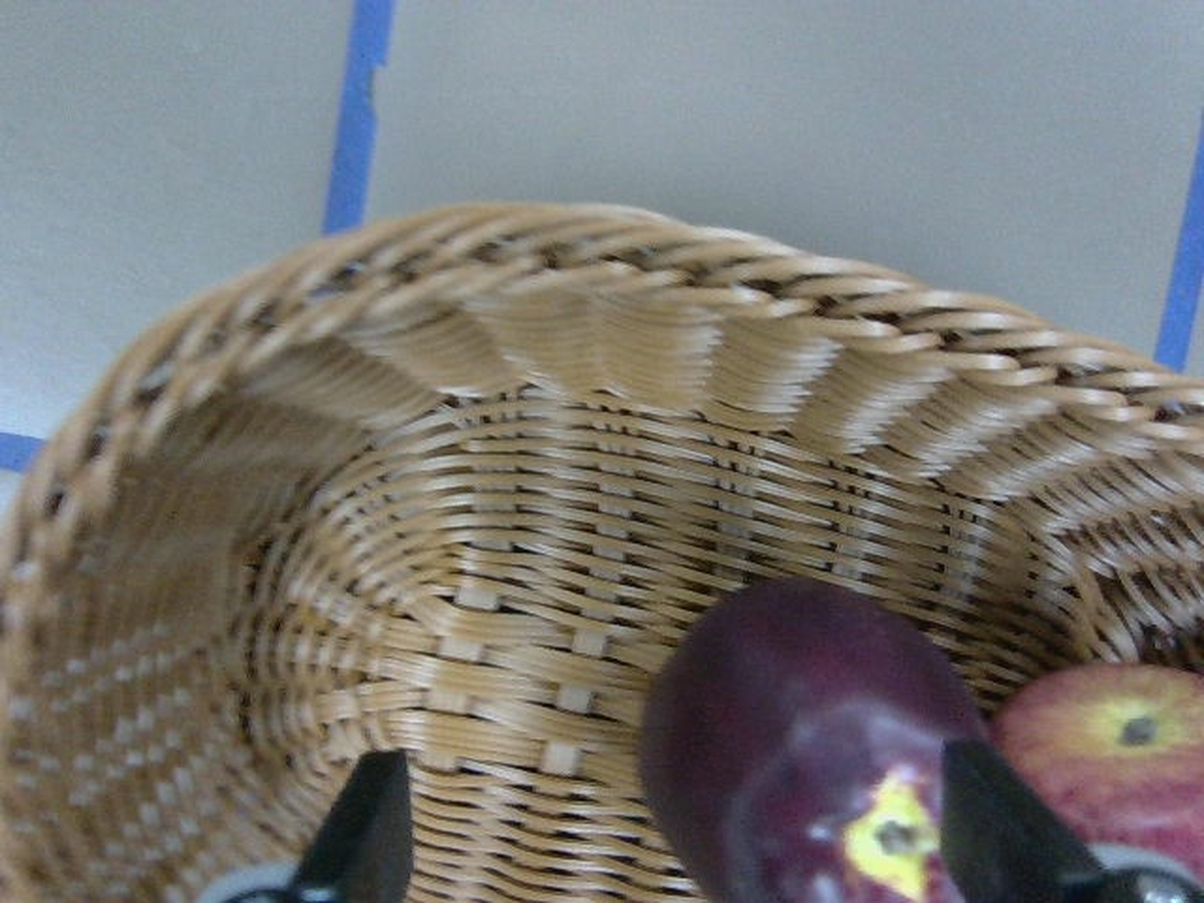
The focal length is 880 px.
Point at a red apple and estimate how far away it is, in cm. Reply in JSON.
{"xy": [804, 710], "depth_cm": 17.2}
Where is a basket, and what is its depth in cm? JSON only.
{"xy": [416, 490], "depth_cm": 22.4}
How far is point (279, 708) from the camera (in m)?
0.230
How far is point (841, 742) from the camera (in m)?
0.168
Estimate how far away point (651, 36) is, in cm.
23.2
